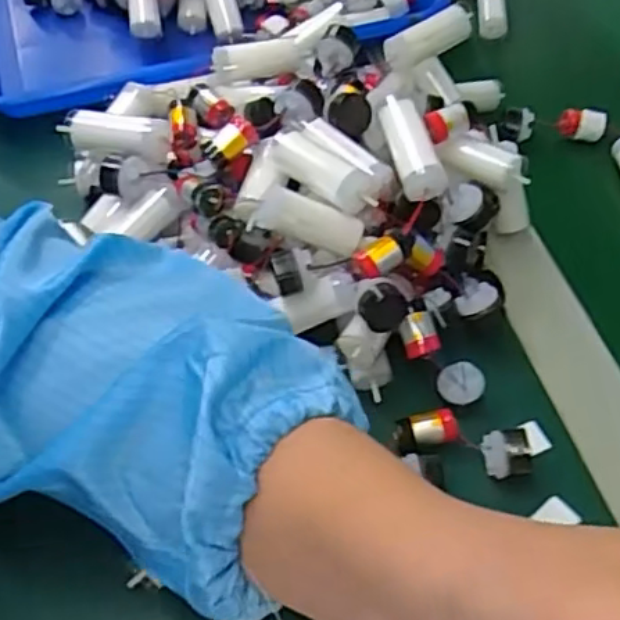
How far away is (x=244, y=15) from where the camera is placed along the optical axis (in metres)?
0.567

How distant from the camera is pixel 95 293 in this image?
0.991ft

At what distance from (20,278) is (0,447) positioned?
6.2 centimetres

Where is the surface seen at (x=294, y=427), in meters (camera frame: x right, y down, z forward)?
(-0.005, 0.038, 0.252)

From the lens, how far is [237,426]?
250 mm

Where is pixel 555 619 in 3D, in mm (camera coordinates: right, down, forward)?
(58, 73, 185)

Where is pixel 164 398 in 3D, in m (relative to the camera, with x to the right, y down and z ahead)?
(-0.048, 0.029, 0.261)

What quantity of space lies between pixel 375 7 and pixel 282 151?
0.765 feet

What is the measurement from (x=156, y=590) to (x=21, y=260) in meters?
0.143

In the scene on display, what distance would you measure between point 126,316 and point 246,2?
1.154ft

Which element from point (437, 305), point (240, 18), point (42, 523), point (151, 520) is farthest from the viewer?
point (240, 18)

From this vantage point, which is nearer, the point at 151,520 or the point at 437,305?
the point at 151,520

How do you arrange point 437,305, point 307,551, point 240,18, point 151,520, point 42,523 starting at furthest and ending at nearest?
1. point 240,18
2. point 437,305
3. point 42,523
4. point 151,520
5. point 307,551

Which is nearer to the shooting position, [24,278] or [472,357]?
[24,278]

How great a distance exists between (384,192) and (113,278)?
0.471 feet

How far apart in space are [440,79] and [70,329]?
309 millimetres

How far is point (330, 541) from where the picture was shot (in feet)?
0.756

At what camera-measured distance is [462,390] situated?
1.209ft

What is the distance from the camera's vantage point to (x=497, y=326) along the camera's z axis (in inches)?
15.03

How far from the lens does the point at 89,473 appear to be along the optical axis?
0.273 m

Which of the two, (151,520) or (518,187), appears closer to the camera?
(151,520)

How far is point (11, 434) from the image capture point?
291 millimetres

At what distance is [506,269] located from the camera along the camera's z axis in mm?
438
